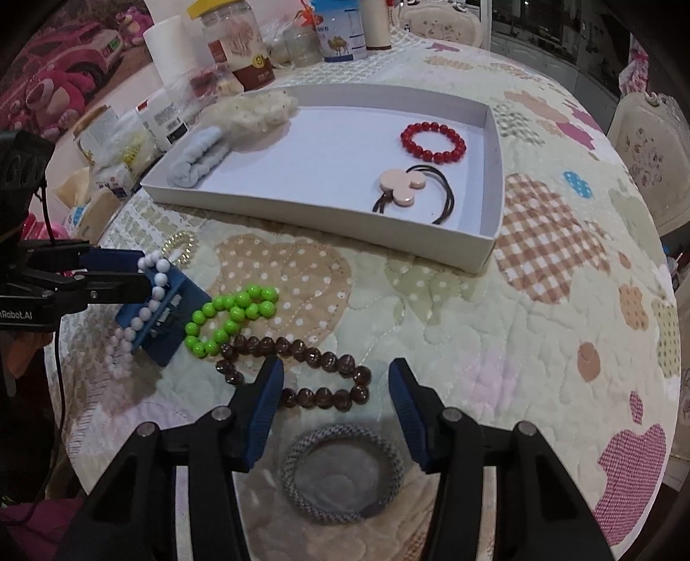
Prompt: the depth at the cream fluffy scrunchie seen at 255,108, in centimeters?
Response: 23.1

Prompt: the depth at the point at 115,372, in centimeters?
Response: 15.3

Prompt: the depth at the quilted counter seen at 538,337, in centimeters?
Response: 12.0

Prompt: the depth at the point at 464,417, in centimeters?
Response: 7.4

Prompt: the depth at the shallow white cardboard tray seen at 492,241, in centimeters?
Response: 11.6

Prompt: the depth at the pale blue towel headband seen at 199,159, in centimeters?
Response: 22.4

